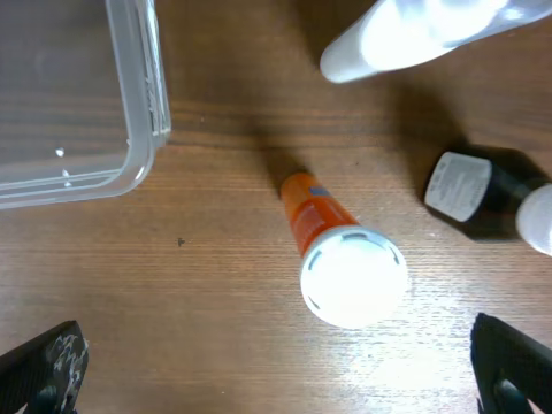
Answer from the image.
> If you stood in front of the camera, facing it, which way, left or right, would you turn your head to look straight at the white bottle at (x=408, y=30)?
left
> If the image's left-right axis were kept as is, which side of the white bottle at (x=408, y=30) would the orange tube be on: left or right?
left
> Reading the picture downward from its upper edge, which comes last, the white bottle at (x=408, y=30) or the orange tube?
the orange tube
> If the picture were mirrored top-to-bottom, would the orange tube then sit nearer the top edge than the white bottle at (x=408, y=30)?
yes
